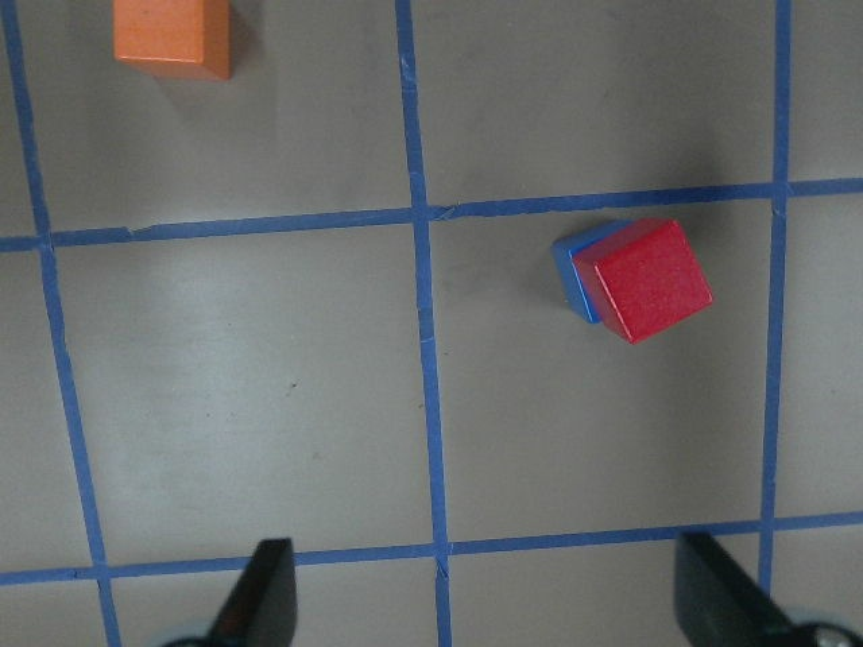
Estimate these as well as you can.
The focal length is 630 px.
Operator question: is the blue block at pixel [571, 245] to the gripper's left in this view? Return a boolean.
False
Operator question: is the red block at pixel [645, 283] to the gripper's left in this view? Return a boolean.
False
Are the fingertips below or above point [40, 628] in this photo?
Above
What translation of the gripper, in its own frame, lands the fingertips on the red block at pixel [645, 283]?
3.8 inches to the right, 2.3 inches up, 6.8 inches forward
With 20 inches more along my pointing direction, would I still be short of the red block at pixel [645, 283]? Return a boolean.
False
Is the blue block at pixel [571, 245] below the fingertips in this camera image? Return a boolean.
False
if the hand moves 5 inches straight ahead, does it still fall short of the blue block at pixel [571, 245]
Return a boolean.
True
